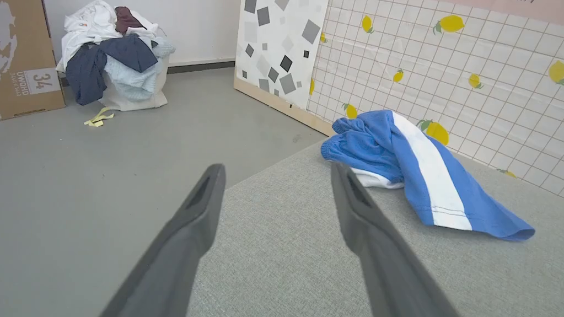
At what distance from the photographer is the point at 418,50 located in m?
0.94

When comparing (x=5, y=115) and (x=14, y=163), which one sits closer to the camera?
(x=14, y=163)

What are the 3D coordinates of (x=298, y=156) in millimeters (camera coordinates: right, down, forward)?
(26, -4, 439)

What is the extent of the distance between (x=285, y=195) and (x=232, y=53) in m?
1.88

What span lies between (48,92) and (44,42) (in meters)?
0.21

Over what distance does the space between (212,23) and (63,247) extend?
5.277ft

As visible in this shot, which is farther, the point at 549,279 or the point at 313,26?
the point at 313,26

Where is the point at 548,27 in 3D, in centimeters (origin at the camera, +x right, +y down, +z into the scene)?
(72.1, -35.4, 71.1)

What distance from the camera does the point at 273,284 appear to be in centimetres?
24.7

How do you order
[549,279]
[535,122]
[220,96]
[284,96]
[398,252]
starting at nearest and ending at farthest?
[398,252] < [549,279] < [535,122] < [284,96] < [220,96]

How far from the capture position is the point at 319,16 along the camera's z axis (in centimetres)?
112.2

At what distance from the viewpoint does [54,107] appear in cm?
114.4

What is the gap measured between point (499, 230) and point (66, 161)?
3.886 ft

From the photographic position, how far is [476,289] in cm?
26.1

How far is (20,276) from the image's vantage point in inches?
21.91

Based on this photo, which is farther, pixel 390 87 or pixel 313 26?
pixel 313 26

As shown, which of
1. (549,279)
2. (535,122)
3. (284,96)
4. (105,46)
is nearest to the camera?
(549,279)

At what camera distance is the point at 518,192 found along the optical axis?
1.400ft

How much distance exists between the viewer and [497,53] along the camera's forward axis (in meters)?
0.80

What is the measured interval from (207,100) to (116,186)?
80.4 cm

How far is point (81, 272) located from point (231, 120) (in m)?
0.91

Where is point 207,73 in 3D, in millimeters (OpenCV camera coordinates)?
(-554, -638, 1937)

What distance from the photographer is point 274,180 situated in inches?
14.82
